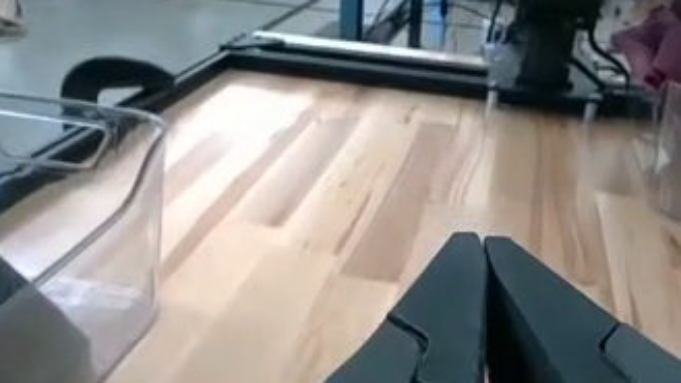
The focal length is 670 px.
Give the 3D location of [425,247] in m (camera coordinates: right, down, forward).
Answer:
(0.059, 0.038, 0.459)

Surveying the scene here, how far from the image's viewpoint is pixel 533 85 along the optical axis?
73.0 centimetres

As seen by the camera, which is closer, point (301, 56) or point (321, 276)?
point (321, 276)

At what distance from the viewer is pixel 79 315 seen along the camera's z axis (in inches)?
12.94

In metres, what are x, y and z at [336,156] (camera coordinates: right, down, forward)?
(-0.002, -0.031, 0.594)

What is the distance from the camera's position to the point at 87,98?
2.222 feet

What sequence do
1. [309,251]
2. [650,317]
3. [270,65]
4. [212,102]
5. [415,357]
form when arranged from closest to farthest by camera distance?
[415,357], [650,317], [309,251], [212,102], [270,65]

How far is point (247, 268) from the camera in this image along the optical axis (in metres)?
0.433

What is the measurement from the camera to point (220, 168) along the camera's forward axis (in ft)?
1.857

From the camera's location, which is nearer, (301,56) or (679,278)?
(679,278)

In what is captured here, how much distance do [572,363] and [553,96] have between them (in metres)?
0.694

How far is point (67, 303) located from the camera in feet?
1.017

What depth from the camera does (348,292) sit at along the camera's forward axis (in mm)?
411

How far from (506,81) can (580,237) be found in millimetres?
308

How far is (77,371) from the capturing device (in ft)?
1.098

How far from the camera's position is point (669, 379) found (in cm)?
6.0

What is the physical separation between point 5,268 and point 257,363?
0.416ft

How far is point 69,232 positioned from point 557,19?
513 millimetres

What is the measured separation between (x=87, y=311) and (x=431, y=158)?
0.339m

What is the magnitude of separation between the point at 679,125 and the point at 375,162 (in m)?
0.250

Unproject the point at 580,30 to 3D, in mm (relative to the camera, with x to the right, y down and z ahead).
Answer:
(273, -183, 724)

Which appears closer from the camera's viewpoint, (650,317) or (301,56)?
(650,317)

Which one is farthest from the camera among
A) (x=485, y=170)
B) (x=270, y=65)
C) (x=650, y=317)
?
(x=270, y=65)
